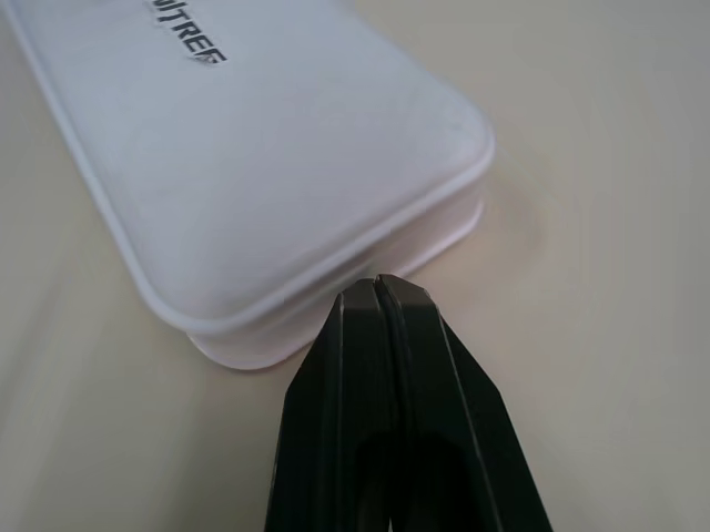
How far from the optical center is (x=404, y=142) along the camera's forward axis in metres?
0.10

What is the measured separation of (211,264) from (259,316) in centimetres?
1.4

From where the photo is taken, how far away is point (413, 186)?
93 mm

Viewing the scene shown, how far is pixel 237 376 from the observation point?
10.2 cm

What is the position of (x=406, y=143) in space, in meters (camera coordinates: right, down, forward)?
(0.013, -0.027, 0.098)

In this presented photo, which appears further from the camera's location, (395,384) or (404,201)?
(404,201)

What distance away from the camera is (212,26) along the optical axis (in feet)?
0.41

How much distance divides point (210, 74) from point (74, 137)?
0.04 m

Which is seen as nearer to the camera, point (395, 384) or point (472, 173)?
point (395, 384)

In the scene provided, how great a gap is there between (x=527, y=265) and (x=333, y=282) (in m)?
0.05

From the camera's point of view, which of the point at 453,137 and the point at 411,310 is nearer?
the point at 411,310

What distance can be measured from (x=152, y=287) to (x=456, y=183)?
2.61 inches

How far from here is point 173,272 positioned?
8.6cm

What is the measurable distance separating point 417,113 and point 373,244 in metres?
0.04

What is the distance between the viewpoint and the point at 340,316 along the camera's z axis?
7.2cm

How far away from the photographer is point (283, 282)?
85 mm

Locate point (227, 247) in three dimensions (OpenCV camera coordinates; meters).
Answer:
(-0.024, -0.004, 0.088)

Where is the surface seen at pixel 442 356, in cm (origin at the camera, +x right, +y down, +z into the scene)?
(1.4, 1.3, 6.4)

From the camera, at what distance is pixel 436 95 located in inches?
4.16

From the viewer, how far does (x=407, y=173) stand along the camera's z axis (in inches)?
3.71

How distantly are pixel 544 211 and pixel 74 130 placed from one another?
0.12 m
